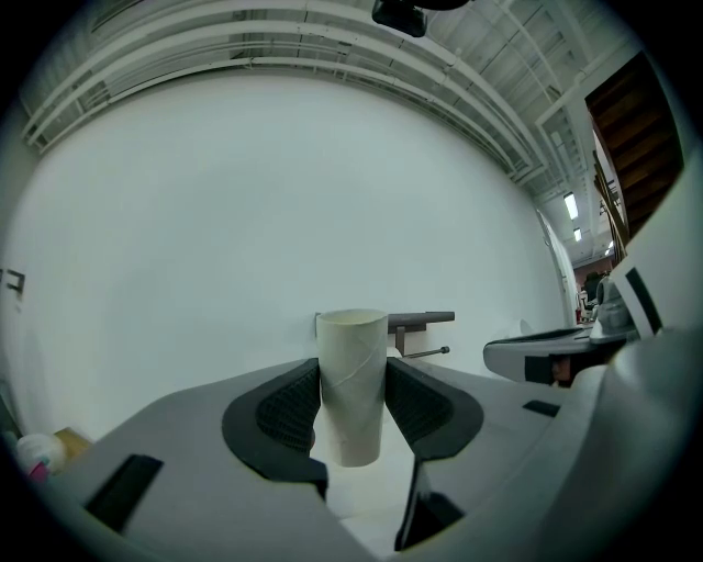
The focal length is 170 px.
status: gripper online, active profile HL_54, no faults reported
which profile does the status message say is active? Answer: profile HL_54
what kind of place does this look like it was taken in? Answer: it looks like an indoor workspace with a big white wall and exposed pipes along the ceiling.
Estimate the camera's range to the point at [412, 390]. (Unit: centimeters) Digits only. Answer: 8
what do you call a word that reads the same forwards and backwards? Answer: a palindrome
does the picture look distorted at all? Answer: yes, it has a strong fisheye curve with dark rounded corners.
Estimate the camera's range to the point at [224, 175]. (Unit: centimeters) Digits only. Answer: 34
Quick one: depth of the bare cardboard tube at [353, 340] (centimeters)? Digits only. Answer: 10
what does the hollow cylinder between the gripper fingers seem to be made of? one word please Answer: cardboard
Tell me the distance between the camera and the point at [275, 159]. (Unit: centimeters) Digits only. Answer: 40
